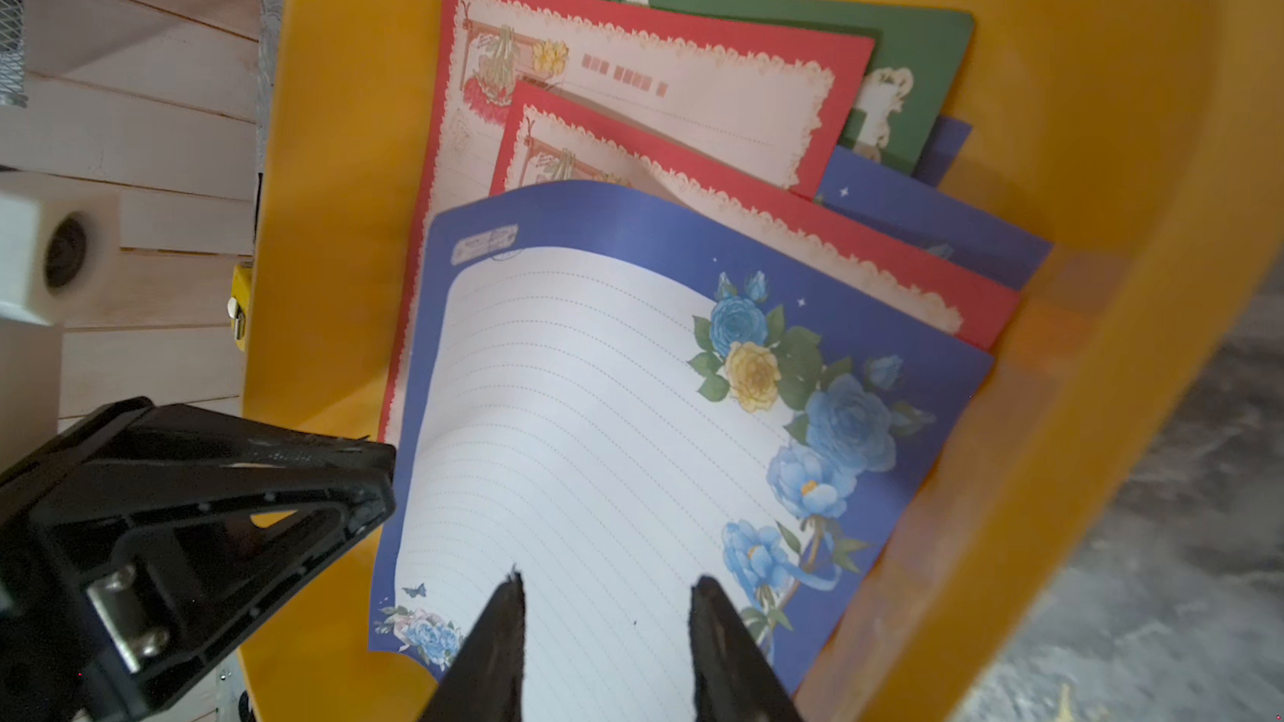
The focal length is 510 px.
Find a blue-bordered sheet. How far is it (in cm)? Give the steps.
Location: (605, 424)
Edge pixels: (405, 397), (844, 611)
Span in pixels = sqrt((844 - 405)**2 + (611 - 397)**2) = 488 px
Actual span ~ 16.3 cm
Depth = focal length * actual span / span in pixels = 510 * 16.3 / 488 = 17.0 cm
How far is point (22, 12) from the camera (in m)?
0.298
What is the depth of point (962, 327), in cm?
11.2
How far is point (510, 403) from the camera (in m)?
0.184
